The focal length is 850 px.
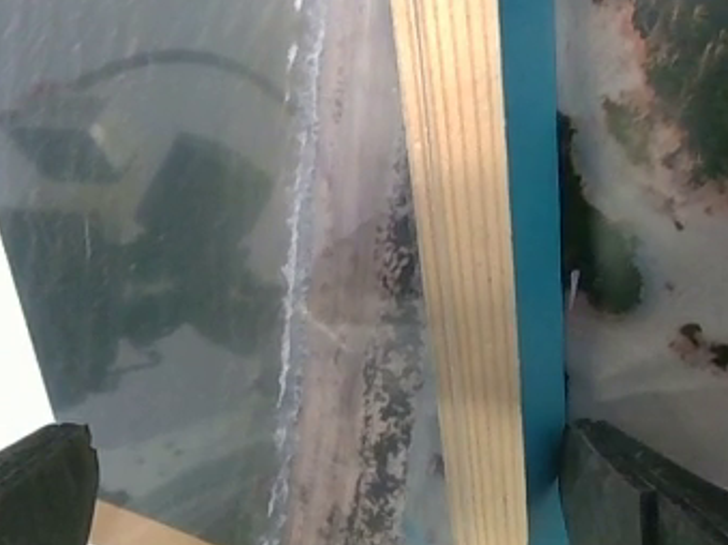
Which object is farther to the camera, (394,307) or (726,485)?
(394,307)

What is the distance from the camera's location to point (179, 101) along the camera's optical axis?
170mm

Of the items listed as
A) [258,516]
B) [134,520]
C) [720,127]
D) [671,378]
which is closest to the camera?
[720,127]

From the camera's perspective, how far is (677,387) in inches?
5.44

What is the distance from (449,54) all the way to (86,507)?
0.094 m

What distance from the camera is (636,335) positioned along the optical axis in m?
0.138

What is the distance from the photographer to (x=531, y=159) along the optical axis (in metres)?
0.126

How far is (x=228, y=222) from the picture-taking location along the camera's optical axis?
17.6 cm

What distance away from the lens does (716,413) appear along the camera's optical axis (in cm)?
13.7

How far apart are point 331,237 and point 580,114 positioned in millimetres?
55

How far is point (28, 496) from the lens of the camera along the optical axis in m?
0.116

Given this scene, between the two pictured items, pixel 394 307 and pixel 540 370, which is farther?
pixel 394 307

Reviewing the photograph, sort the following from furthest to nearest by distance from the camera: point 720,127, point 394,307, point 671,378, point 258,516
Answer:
point 258,516 > point 394,307 > point 671,378 > point 720,127

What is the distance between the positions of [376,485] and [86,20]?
0.116 metres

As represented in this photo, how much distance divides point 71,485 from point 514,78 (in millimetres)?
92

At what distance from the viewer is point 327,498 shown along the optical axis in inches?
7.81

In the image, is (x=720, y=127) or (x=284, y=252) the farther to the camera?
(x=284, y=252)

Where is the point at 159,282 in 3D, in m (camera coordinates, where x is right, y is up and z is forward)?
(-0.047, -0.002, 0.196)

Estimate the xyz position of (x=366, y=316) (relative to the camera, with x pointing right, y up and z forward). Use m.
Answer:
(0.000, -0.009, 0.166)

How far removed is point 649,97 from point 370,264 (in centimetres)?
6.0

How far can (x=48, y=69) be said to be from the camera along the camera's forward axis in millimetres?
187

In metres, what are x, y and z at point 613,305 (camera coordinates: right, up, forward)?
(0.041, -0.006, 0.138)

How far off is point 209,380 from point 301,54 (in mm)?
87
